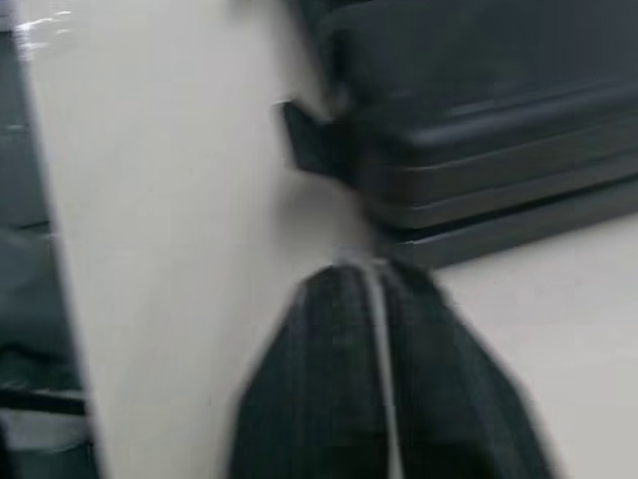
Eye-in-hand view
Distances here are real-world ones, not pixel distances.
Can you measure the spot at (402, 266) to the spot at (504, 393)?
That's roughly 2.9 centimetres.
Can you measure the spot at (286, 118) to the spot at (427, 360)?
That's roughly 9.4 centimetres.
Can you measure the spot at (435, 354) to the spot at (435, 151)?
That's roughly 6.1 centimetres.
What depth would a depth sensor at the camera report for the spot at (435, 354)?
Close to 6.7 centimetres.
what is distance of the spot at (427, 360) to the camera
6.6 centimetres, roughly.
